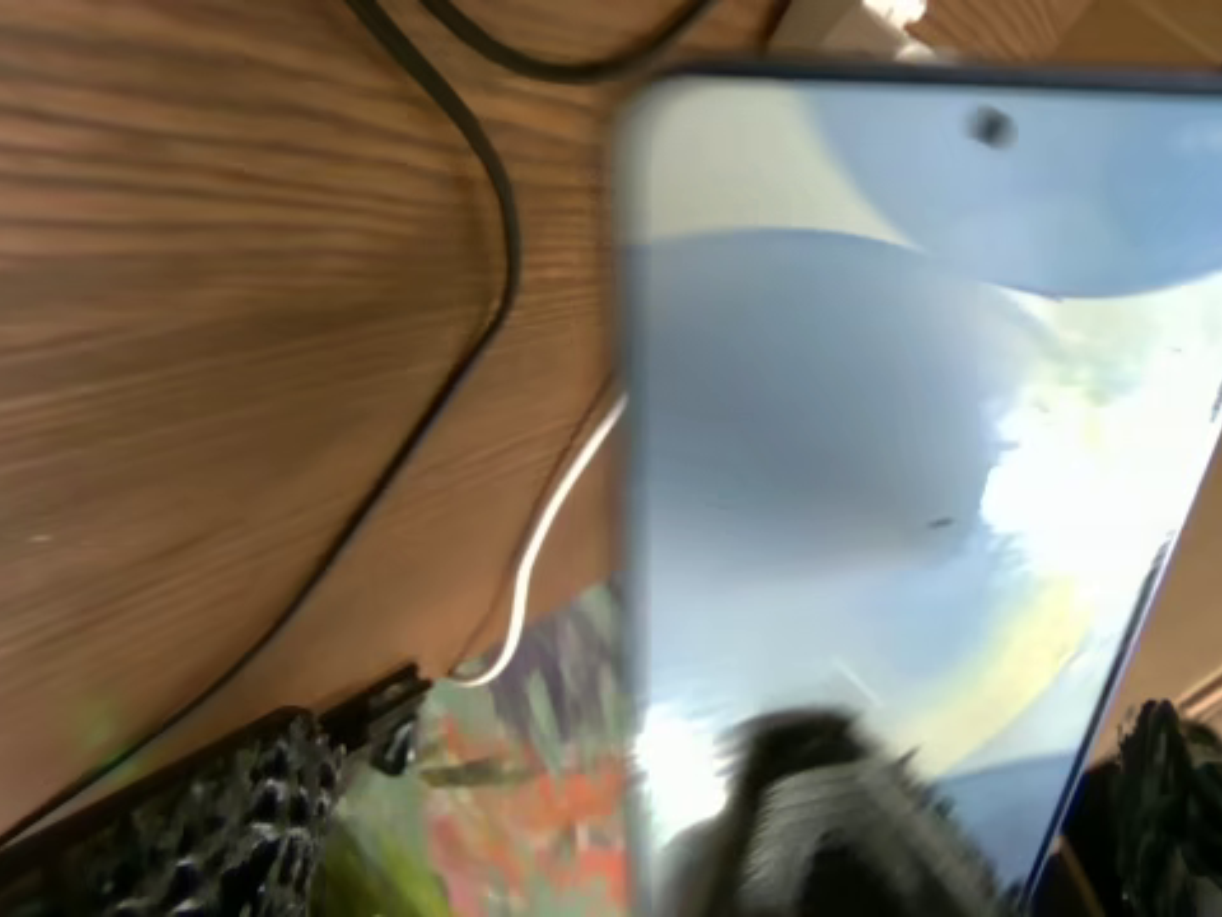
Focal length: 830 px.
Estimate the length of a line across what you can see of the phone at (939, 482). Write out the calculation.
Real size: about 7.5 cm
Endpoints: (627, 482), (1197, 482)
Apparent size = 1197 - 627 = 570 px
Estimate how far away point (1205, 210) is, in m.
0.09
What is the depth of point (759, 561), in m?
0.11
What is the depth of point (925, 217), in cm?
8.5
